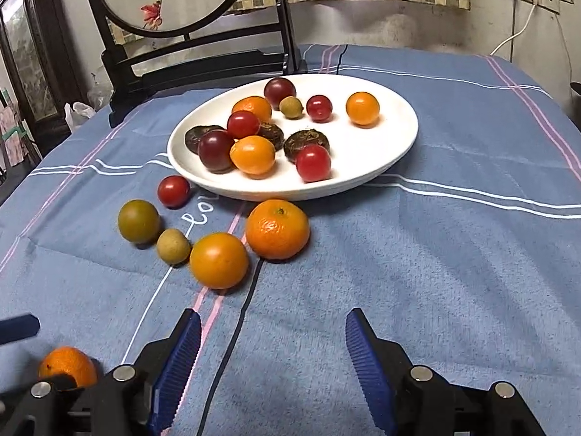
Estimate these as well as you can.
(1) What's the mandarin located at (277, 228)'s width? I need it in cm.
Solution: 4.3cm
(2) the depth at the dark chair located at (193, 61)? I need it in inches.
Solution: 17.7in
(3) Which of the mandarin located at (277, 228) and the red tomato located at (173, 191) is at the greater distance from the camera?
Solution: The red tomato
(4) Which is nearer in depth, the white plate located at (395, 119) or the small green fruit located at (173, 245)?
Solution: The small green fruit
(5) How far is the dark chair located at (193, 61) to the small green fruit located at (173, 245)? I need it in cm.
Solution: 39.7cm
